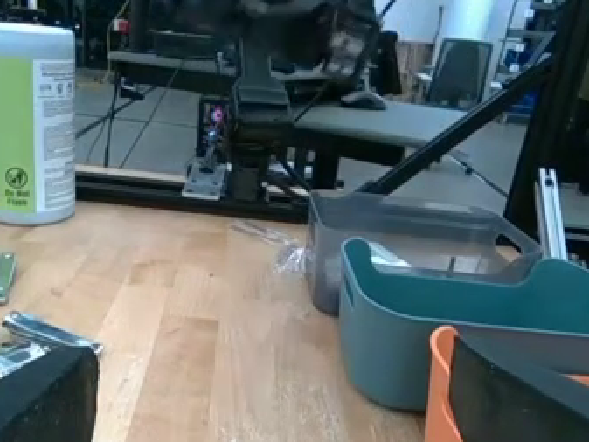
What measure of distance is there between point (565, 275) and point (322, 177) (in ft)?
2.49

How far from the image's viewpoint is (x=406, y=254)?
24.97 inches

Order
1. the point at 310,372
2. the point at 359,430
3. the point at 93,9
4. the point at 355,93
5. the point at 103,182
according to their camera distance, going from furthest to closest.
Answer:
the point at 93,9, the point at 355,93, the point at 103,182, the point at 310,372, the point at 359,430

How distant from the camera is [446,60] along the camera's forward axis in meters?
5.11

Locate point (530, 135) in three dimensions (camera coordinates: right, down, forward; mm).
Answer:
(287, -104, 746)

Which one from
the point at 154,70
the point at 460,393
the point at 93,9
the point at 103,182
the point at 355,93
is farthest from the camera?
the point at 93,9

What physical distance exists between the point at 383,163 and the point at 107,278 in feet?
2.36

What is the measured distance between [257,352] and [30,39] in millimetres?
392

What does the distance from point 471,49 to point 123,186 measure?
4.92 meters

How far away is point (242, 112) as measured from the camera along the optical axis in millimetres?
705

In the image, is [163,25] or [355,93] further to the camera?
[355,93]

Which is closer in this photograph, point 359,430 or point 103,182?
point 359,430

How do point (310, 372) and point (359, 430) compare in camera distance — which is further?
point (310, 372)

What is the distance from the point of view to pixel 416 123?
4.186 ft

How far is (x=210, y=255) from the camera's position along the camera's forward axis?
60.0 cm

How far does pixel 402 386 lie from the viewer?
37.8cm

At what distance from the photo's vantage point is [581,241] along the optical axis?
782 millimetres

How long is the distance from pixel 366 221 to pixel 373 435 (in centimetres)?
29.7

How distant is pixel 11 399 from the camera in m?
0.07

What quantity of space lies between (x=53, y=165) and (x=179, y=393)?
1.163 feet

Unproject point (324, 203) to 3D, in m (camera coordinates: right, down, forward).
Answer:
(0.029, -0.018, 0.613)

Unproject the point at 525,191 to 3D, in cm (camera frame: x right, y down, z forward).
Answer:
(28.6, -3.6, 75.6)

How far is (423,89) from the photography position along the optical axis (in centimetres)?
517.6
